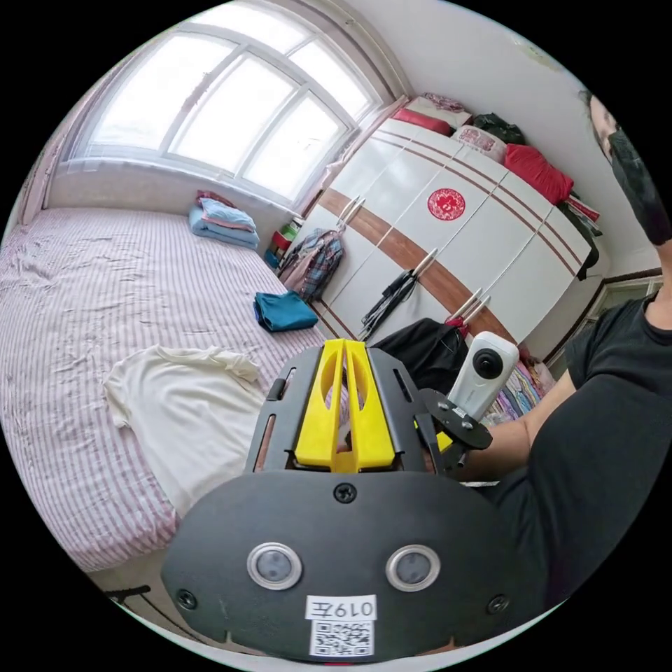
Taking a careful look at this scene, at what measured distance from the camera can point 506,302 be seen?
5.085 feet

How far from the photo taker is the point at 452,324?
1.825 meters

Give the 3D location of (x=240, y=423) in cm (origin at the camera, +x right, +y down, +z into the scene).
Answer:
(-43.3, 35.8, 75.3)

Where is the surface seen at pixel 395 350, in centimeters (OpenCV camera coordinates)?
(58.7, 9.0, 201.4)

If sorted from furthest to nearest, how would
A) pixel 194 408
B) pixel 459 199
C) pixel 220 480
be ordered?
pixel 459 199 → pixel 194 408 → pixel 220 480

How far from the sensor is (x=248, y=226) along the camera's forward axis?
6.214 feet

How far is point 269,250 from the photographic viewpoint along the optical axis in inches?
123.88

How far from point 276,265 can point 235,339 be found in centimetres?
241.1

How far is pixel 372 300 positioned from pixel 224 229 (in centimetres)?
187.7

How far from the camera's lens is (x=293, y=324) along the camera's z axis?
4.619 ft

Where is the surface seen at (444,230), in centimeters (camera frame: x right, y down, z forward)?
(113.0, -119.9, 176.3)

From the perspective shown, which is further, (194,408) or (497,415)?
(497,415)

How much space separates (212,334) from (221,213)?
149.7 centimetres

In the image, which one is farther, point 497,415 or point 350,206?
point 350,206

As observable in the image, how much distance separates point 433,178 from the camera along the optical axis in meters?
1.682

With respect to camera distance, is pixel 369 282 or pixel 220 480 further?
pixel 369 282

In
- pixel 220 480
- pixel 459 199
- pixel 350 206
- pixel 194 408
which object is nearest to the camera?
pixel 220 480

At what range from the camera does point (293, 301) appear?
1.571 metres

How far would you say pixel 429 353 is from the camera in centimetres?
184.8

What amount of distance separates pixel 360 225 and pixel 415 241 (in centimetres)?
74.1

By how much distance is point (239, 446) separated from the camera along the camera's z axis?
672mm

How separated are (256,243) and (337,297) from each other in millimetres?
1234

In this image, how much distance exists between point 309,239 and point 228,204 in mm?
1185
